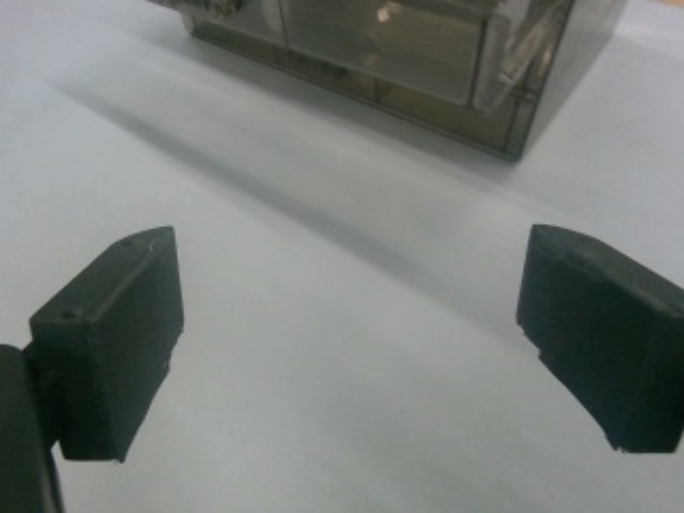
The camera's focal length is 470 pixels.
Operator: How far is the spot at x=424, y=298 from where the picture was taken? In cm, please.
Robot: 18.7
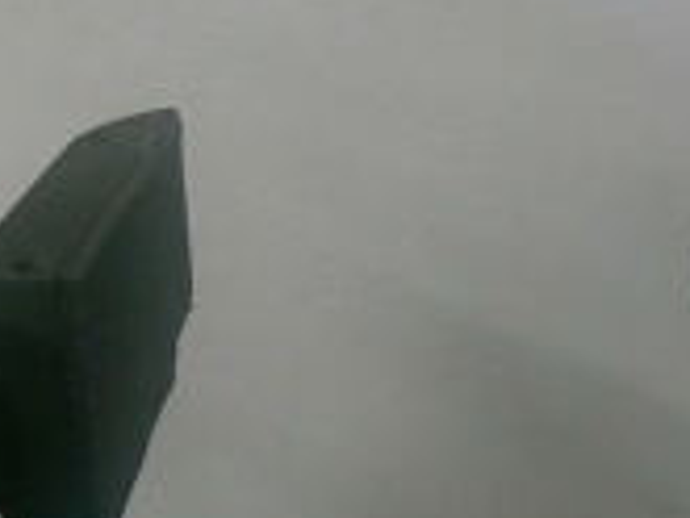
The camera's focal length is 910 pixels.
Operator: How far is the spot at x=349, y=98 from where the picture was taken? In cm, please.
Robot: 16.3
